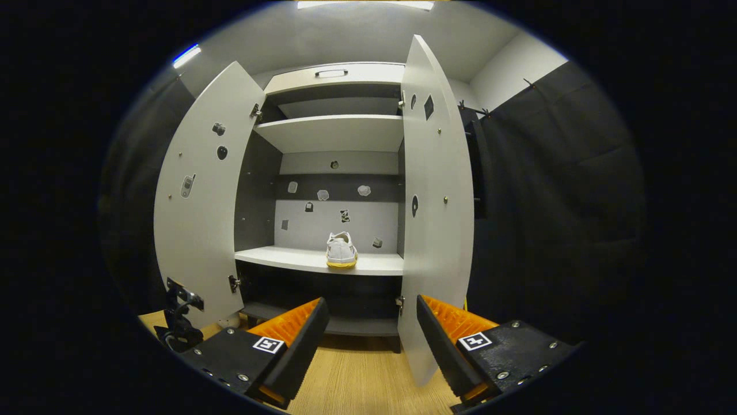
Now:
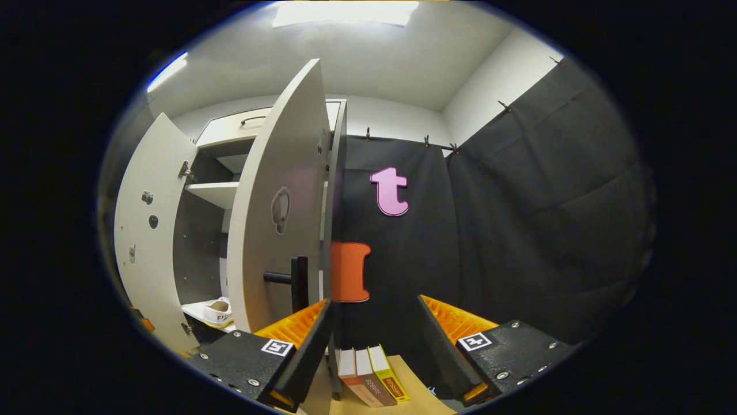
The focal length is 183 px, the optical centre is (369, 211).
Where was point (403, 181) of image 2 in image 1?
hidden
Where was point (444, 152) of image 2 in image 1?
[478, 115]
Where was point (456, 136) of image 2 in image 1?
[485, 103]
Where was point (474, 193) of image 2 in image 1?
[506, 150]
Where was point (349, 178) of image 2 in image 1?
hidden
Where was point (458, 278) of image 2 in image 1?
[495, 223]
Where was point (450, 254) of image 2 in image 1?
[488, 200]
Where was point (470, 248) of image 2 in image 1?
[505, 196]
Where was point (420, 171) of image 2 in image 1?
hidden
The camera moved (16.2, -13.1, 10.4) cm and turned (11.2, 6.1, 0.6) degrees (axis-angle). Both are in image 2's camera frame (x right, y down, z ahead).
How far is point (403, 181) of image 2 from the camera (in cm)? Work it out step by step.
Same point in image 1: hidden, so can't triangulate
Depth ≈ 91.7 cm
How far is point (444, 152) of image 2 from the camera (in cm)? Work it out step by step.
Same point in image 1: (478, 115)
Lens distortion: too large to triangulate
Depth ≈ 104.4 cm
